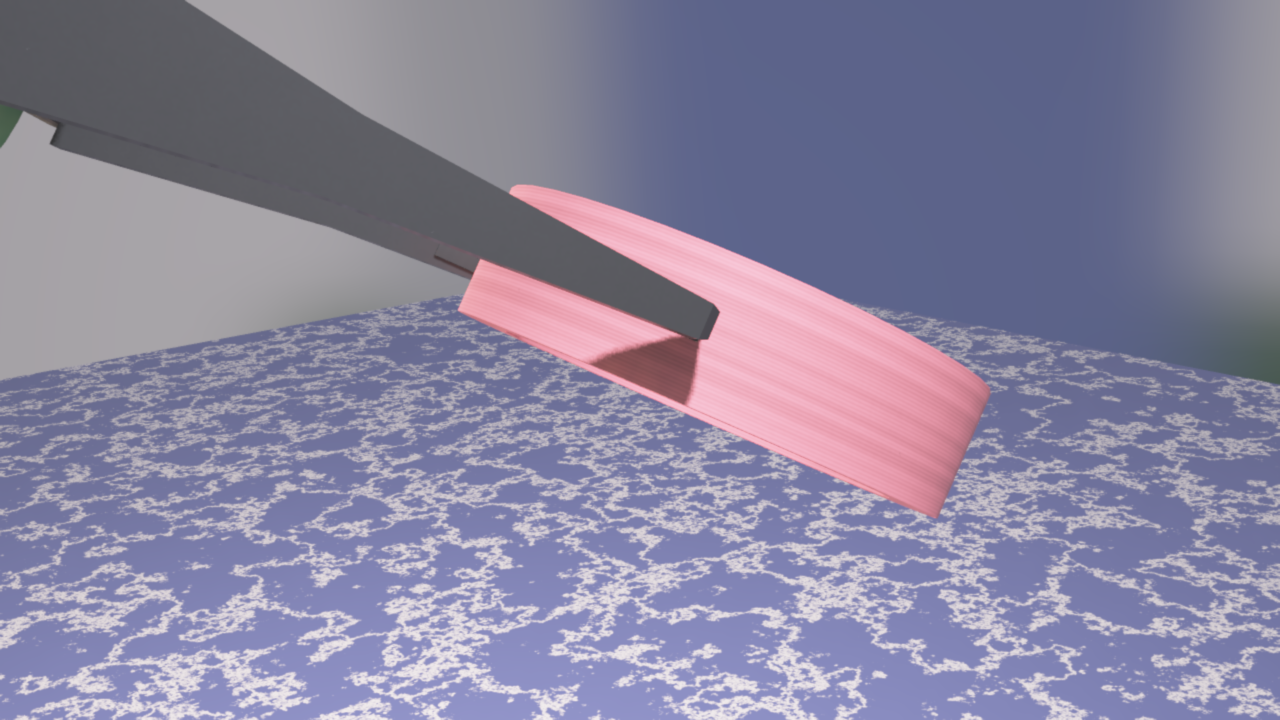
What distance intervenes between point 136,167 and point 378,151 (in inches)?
4.43

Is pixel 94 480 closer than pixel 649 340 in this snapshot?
No

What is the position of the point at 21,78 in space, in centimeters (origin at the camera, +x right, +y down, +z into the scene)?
(-7.8, -3.6, 18.0)

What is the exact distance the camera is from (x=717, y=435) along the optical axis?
3.734 m

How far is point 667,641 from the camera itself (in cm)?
257.2

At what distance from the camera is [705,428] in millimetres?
3797

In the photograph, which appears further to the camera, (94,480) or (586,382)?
(586,382)

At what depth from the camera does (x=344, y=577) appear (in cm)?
292.1

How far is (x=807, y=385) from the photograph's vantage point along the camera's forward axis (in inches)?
8.49

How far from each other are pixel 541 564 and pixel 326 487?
774mm

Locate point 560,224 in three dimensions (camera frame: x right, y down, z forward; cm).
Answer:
(-1.1, -1.9, 19.8)

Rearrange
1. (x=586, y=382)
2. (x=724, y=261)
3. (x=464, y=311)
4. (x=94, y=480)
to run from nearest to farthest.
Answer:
(x=724, y=261) → (x=464, y=311) → (x=94, y=480) → (x=586, y=382)

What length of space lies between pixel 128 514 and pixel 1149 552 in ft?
7.459

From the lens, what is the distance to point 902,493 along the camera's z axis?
0.749 ft

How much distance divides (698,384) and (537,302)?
0.031 metres

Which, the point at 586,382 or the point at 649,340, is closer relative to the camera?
the point at 649,340

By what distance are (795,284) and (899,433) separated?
0.030m

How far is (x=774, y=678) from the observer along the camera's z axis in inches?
95.22

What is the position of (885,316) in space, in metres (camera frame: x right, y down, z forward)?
(0.854, -0.151, 4.960)

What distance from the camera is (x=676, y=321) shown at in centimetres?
20.3

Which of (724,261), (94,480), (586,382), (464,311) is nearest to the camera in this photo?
(724,261)

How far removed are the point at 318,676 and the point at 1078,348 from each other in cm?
279.3

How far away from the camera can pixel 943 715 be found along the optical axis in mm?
2274
